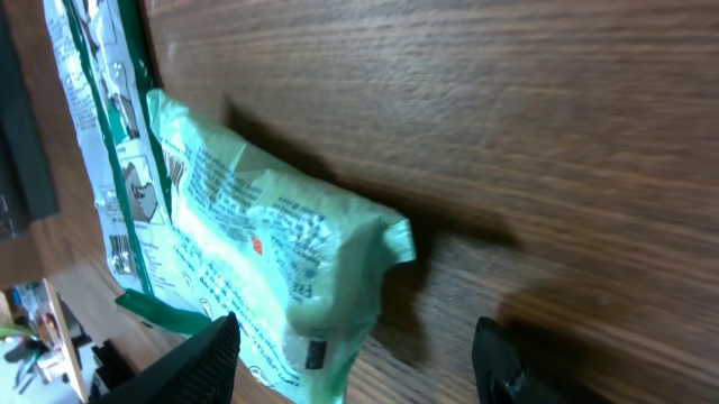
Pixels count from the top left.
- What's the distance from my viewpoint to the spot at (462, 35)? No need to be exact.
- approx. 8 cm
- The spot at (301, 93) closer than 9.4 cm to the lens?
- no
- Hey, which is nearer the camera, the spot at (436, 311) or the spot at (676, 299)?
- the spot at (676, 299)
